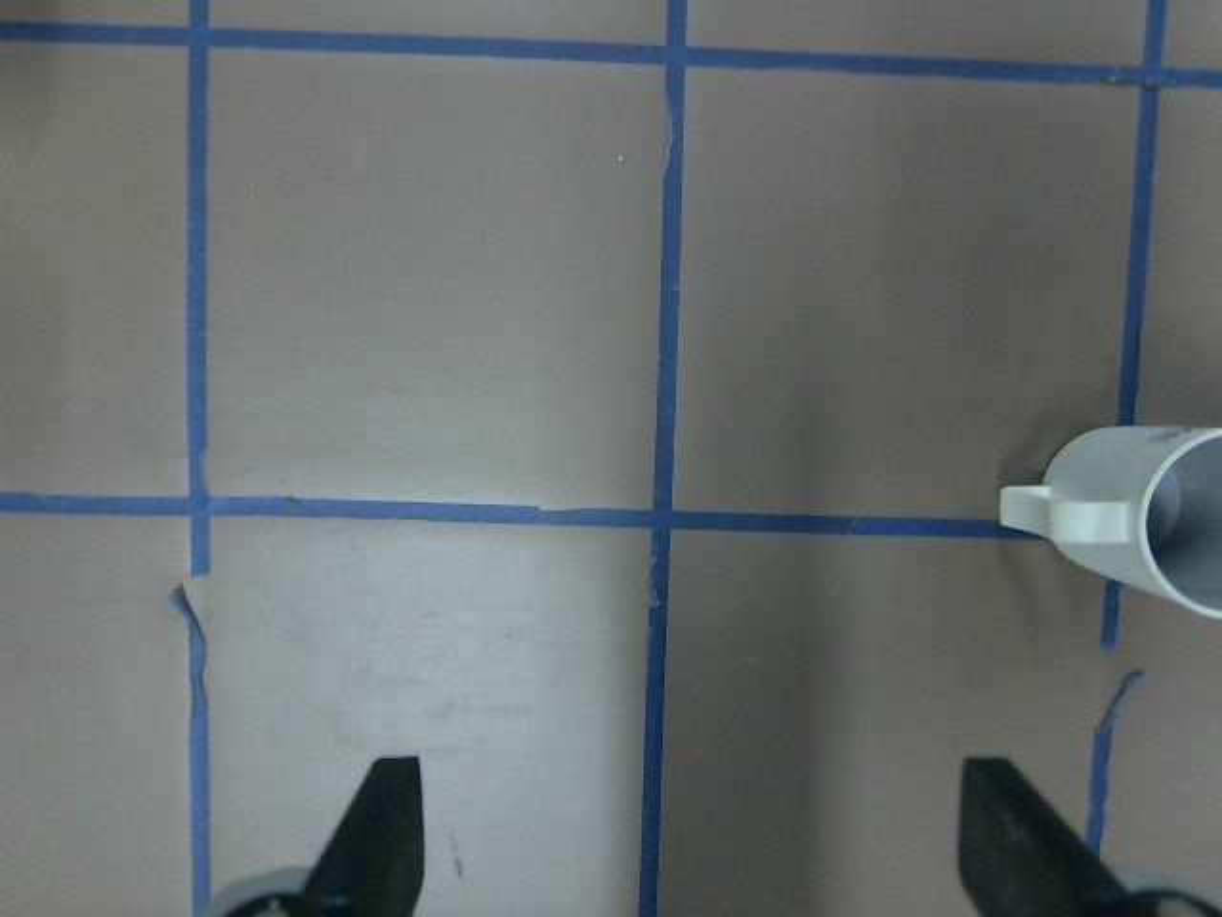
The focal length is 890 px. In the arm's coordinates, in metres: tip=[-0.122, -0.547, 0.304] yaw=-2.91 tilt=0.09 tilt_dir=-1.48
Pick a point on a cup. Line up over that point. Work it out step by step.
Cup: at (1127, 501)
Going straight down, the gripper lands at: (638, 558)
Error right in the image ≈ 0.210 m
Error up in the image ≈ 0.031 m
Image right, in the arm's axes = (cos(yaw), sin(yaw)) = (cos(-2.91), sin(-2.91)) = (-0.973, -0.230)
Image up, in the arm's axes = (-sin(yaw), cos(yaw)) = (0.230, -0.973)
Move = error right × image right + error up × image up = 0.210 × (-0.973, -0.230) + 0.031 × (0.230, -0.973) = (-0.197, -0.078) m
Goal = tip + move = (-0.122, -0.547) + (-0.197, -0.078) = (-0.319, -0.625) m
Length of the move = √((-0.197)² + (-0.078)²) = 0.212 m
Lined up already (within 0.02 m)? 0.212 ≥ 0.02, so no
